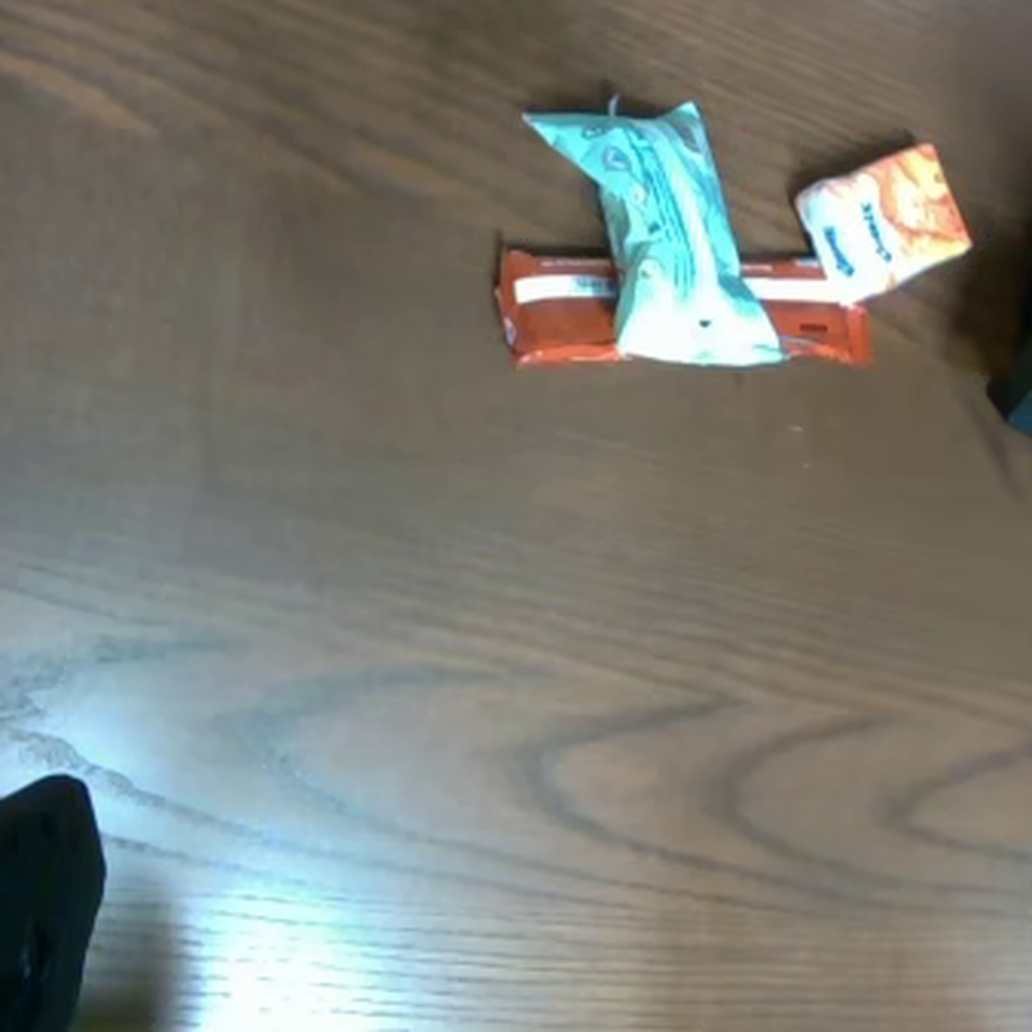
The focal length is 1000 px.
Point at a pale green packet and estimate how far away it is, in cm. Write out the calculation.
Pixel: (694, 319)
Opposite edges: (612, 115), (699, 363)
Apparent size = sqrt((699 - 612)**2 + (363 - 115)**2) = 263 px
Real size ~ 10.4 cm
Distance = focal length * real size / apparent size = 1000 * 10.4 / 263 = 39.5 cm
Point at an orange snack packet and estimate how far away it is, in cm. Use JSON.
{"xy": [560, 288], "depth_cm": 40.3}
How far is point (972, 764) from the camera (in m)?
0.49
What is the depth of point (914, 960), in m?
0.49
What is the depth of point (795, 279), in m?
0.44
